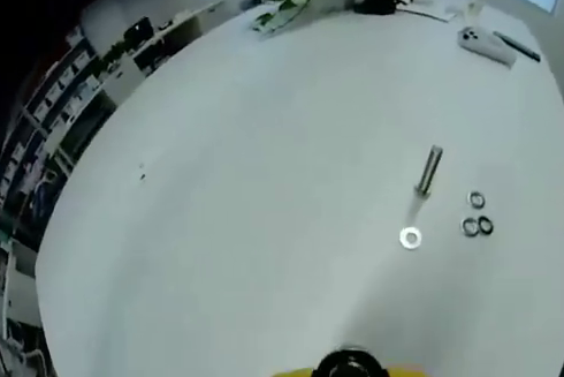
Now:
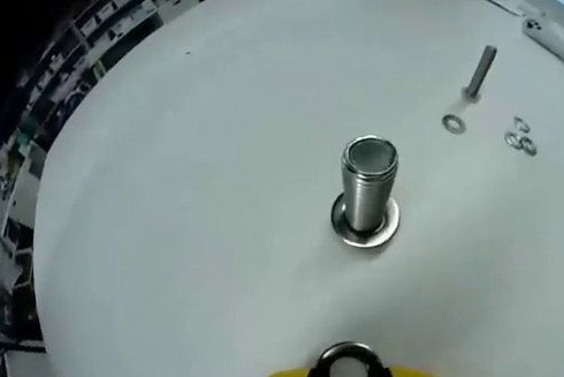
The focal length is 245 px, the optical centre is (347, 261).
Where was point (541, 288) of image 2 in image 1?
[505, 357]
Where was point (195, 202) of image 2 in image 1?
[220, 362]
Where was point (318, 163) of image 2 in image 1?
[307, 318]
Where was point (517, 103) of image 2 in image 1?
[469, 168]
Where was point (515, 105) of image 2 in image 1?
[467, 173]
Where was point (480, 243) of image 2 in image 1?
[447, 347]
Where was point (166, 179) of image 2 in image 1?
[183, 339]
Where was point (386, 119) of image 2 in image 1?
[351, 255]
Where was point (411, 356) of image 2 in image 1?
out of view
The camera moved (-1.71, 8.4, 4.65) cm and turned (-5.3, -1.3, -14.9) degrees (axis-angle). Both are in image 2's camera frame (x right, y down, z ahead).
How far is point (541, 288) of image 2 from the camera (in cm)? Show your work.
In image 1: (505, 357)
Lens distortion: too large to triangulate
Depth: about 13.1 cm
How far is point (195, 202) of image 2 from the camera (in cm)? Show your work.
In image 1: (220, 362)
Lens distortion: too large to triangulate
Depth: about 14.9 cm
